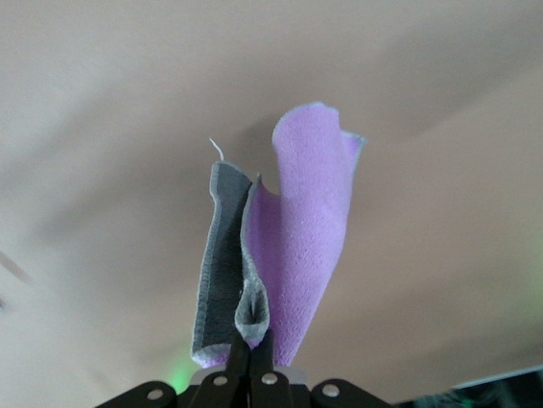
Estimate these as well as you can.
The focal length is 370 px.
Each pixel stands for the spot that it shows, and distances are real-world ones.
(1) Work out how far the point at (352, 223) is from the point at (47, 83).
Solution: About 471 mm.
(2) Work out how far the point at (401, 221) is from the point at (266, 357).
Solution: About 468 mm.
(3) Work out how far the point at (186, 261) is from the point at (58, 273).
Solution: About 264 mm.
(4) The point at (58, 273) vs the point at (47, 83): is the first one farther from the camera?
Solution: Yes.
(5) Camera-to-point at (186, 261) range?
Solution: About 648 mm.
